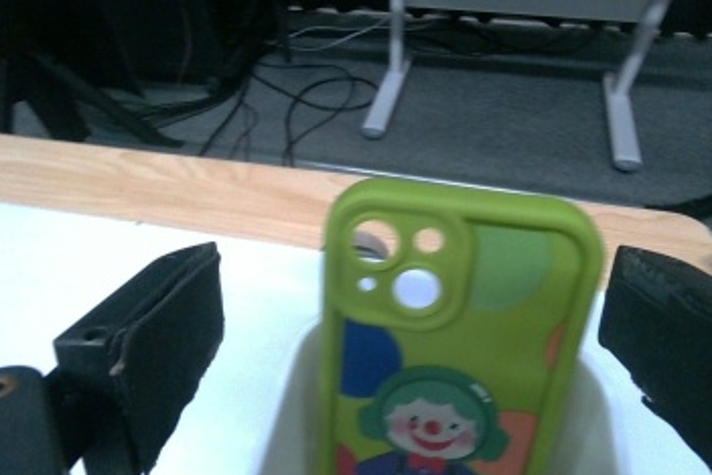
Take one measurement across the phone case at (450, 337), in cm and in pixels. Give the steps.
Actual size ≈ 7.5 cm
Edge pixels: (323, 331), (576, 343)
Size in the image = √((576 − 323)² + (343 − 331)²) = 253 px
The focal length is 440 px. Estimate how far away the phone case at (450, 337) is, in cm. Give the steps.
Distance = focal length × actual size ÷ size in the image = 440 × 7.5 ÷ 253 = 13.0 cm
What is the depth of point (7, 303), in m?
0.270
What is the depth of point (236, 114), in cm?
151.1
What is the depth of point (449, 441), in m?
0.146
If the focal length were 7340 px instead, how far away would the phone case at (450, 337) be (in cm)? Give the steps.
Distance = focal length × actual size ÷ size in the image = 7340 × 7.5 ÷ 253 = 217.6 cm
